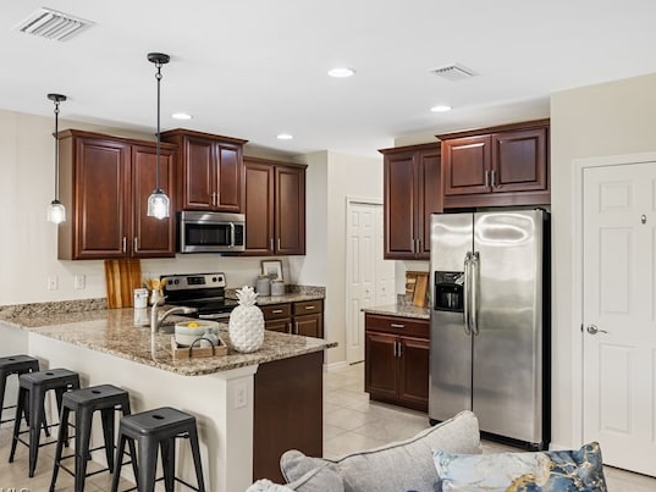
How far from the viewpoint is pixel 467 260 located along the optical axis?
4.13m

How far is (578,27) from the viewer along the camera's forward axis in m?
2.70

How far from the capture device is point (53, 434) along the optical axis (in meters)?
4.29

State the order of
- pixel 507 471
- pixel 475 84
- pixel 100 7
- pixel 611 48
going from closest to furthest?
pixel 507 471 → pixel 100 7 → pixel 611 48 → pixel 475 84

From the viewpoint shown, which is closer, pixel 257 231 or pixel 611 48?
pixel 611 48

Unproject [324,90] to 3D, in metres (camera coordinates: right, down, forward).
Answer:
(-0.03, -1.10, 3.84)

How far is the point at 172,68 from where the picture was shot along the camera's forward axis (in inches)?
133

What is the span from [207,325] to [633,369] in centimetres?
270

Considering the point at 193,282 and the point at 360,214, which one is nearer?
the point at 193,282

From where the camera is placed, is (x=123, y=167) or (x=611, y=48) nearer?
(x=611, y=48)

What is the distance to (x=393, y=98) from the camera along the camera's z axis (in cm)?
404

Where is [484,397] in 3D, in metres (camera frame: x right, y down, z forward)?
(1.19, 1.15, 4.09)

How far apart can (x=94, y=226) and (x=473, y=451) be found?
3837 millimetres

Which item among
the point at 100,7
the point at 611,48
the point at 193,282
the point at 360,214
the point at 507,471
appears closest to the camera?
the point at 507,471

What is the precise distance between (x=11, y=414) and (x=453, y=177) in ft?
13.5

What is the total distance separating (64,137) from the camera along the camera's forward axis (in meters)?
4.59

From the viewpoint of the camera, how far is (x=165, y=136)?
5.21 metres

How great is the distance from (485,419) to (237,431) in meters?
2.14

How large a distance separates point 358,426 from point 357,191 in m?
3.09

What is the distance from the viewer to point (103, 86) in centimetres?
376

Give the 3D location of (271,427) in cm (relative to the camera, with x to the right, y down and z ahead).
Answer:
(-31, 100, 298)

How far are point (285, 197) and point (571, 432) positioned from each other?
3.88 meters

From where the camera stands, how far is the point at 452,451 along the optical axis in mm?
1708
